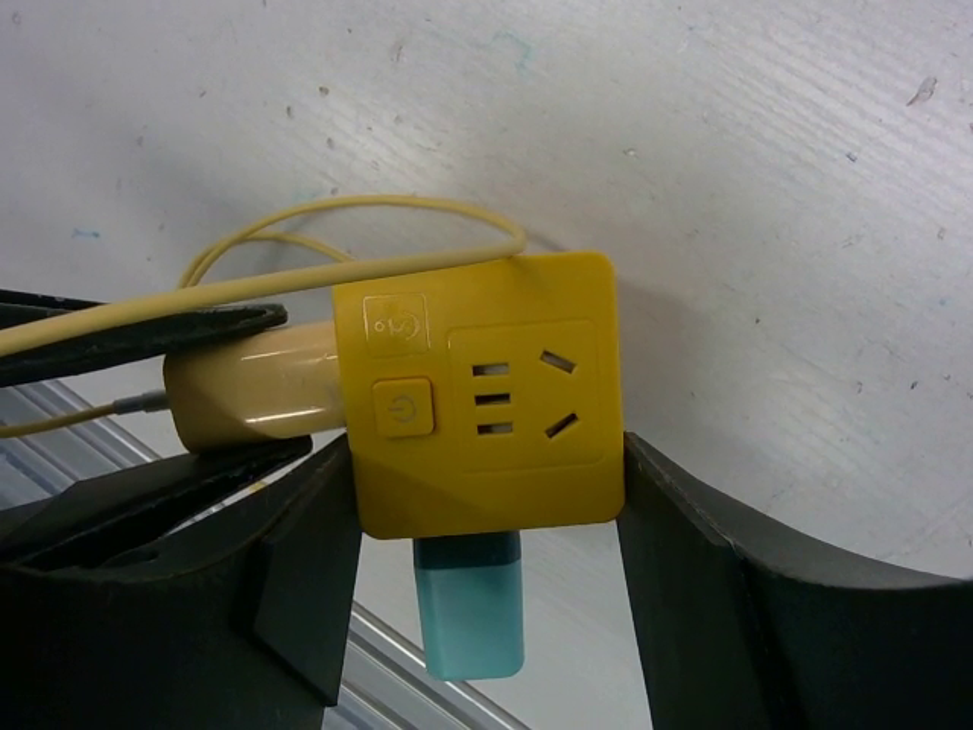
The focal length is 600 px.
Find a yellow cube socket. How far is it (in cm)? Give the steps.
Pixel: (481, 379)
Edges: (346, 409), (618, 383)
Size in pixels = √((618 − 346)² + (409 − 383)²) = 273 px
Real size ≈ 5.6 cm
Depth = focal length × real size ÷ size in pixels = 600 × 5.6 ÷ 273 = 12.3 cm
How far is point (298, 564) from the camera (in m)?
0.094
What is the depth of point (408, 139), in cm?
19.0
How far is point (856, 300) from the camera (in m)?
0.165
